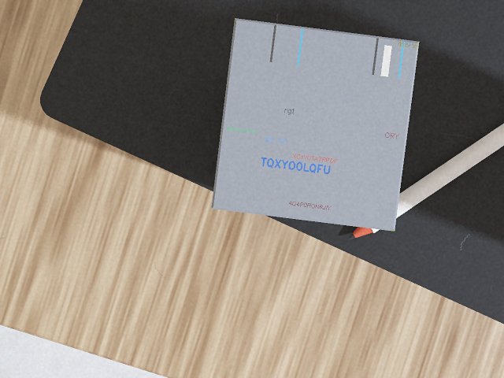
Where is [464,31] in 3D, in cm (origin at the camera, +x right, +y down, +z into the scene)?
(13.1, -9.7, 50.8)

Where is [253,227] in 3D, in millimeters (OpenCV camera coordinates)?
(1, 24, 511)

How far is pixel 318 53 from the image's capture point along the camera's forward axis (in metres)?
0.309

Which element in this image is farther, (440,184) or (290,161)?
(440,184)

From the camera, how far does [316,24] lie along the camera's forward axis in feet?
1.664

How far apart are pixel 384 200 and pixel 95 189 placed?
247mm

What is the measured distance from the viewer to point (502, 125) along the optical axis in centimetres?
50.2

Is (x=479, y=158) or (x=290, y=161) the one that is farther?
(x=479, y=158)

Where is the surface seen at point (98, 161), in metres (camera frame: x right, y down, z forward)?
(-0.095, -0.017, 0.509)

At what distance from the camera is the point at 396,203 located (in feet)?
1.020

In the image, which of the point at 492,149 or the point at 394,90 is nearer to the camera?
the point at 394,90

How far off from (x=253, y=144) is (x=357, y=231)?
0.208 metres

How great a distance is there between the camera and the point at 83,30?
506 mm

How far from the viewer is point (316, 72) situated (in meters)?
0.309

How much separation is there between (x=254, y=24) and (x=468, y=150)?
0.774 ft

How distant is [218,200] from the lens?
0.310 metres

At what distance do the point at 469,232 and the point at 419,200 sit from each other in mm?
40

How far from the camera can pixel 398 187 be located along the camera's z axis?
31.1cm

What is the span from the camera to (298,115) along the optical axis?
310 mm

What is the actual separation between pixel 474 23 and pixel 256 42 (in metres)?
0.245
